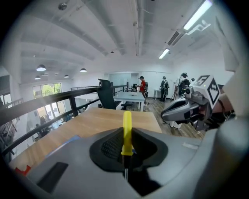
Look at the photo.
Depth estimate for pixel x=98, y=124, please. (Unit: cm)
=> around 44.3 centimetres
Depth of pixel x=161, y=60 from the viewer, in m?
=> around 3.724 metres
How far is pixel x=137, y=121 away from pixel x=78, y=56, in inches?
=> around 246.8 inches
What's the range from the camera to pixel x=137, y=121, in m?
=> around 0.493 metres
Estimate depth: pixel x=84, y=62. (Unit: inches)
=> around 183.0 inches
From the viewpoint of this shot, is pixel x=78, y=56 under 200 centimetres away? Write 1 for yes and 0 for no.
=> 0
